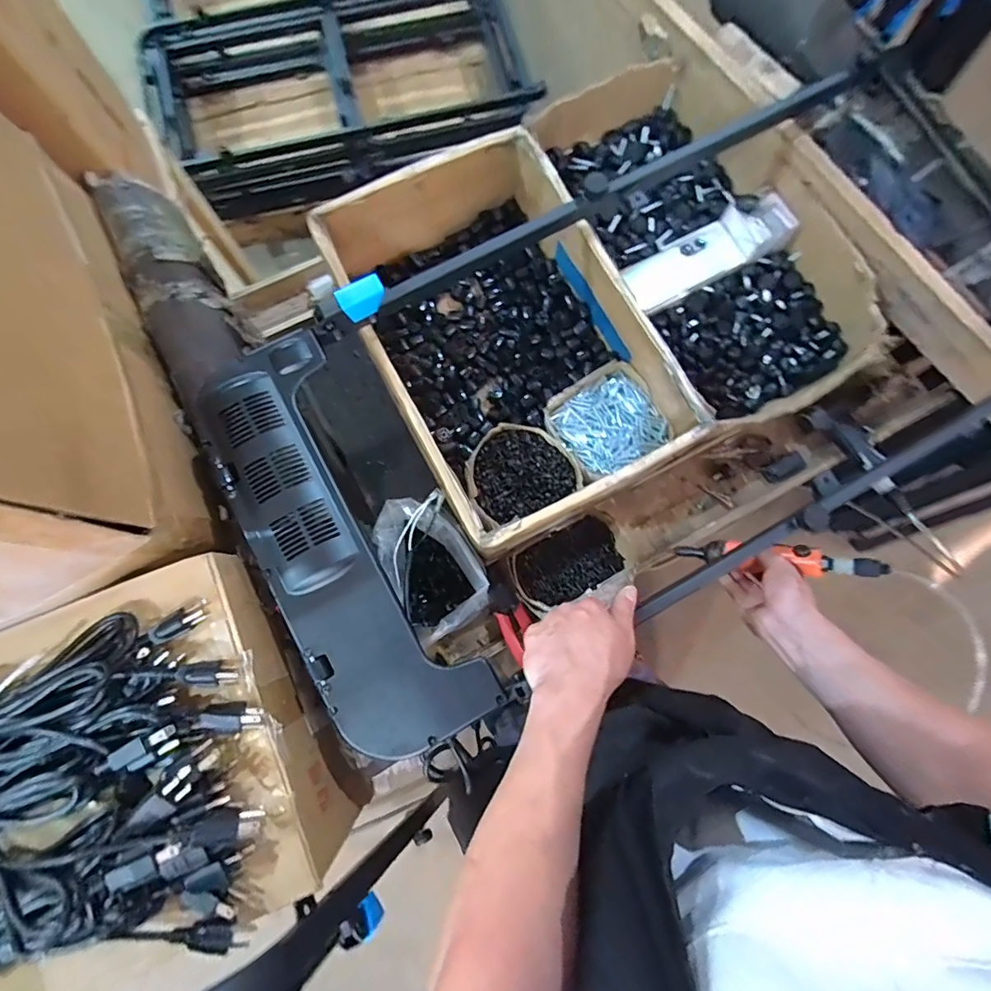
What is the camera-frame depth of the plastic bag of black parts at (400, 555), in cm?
67.3
